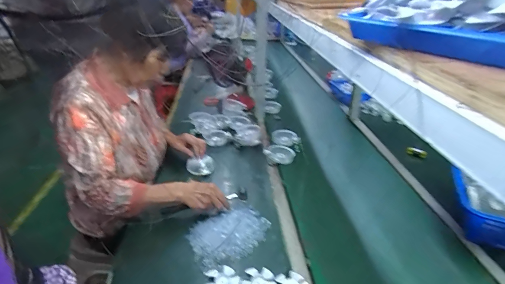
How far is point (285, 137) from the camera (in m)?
1.369
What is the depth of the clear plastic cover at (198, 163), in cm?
113.7
